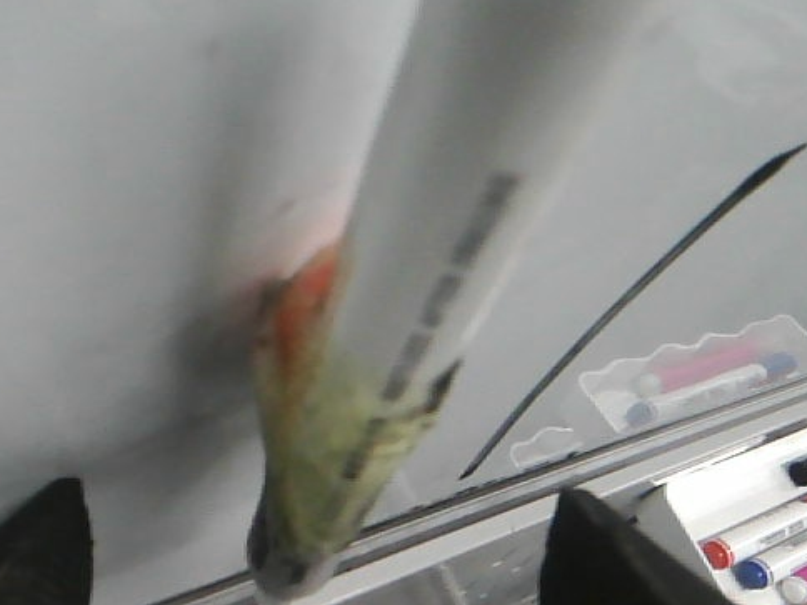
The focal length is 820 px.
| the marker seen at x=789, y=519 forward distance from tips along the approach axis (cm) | 28.5 |
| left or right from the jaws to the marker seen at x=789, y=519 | right |
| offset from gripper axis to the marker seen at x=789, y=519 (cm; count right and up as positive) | (26.1, -19.7) |
